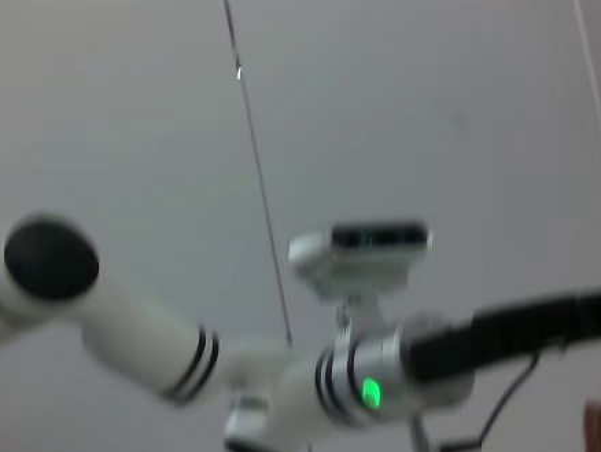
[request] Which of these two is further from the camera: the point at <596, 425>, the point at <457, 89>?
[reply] the point at <457, 89>
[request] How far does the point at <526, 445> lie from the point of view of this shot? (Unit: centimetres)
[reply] 94.8 centimeters
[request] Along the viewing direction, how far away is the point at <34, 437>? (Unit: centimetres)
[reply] 88.3 centimeters
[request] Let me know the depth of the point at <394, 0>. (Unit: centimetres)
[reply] 94.3 centimeters
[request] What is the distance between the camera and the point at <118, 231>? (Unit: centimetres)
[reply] 89.1 centimeters
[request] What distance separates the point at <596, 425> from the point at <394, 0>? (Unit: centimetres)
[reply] 69.3 centimeters
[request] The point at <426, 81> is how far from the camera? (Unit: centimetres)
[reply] 94.5 centimeters
